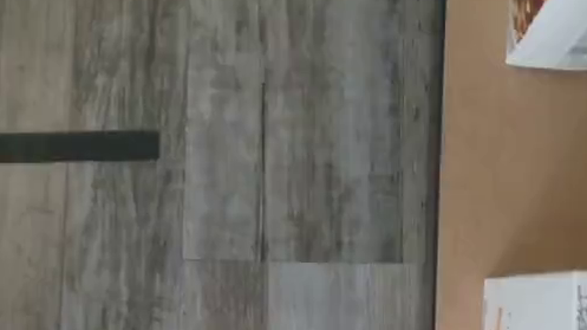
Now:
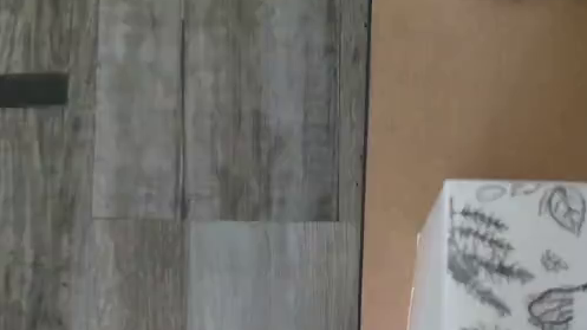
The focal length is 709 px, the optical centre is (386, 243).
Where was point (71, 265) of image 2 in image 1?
[163, 302]
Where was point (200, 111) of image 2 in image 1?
[278, 164]
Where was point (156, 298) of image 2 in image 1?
out of view
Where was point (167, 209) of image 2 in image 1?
[248, 252]
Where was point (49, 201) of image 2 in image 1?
[143, 245]
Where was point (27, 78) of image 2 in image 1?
[122, 135]
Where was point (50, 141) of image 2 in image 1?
[144, 191]
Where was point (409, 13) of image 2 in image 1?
[476, 87]
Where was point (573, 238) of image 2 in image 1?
out of view
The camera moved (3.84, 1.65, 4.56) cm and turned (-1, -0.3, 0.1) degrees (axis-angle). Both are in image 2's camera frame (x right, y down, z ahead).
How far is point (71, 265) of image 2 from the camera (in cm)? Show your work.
In image 1: (163, 302)
Lens distortion: small
Without the rotation = (163, 302) rotated by (1, 0.3, -0.1) degrees = (167, 290)
Shift in x = 167 - 71 = 96 px
Pixels from centre = 167 - 386 = -219 px
Depth = (focal length * move right - pixels from centre * move ahead) / shift = (709 * 3.84 - (-219) * 4.56) / 96 = (2722.56 - (-998.64)) / 96 = 3721.2 / 96 = 38.8 cm
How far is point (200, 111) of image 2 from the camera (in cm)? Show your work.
In image 1: (278, 164)
Lens distortion: small
Without the rotation = (278, 164) rotated by (1, 0.3, -0.1) degrees = (281, 152)
Shift in x = 281 - 200 = 81 px
Pixels from centre = 281 - 386 = -105 px
Depth = (focal length * move right - pixels from centre * move ahead) / shift = (709 * 3.84 - (-105) * 4.56) / 81 = (2722.56 - (-478.8)) / 81 = 3201.36 / 81 = 39.5 cm
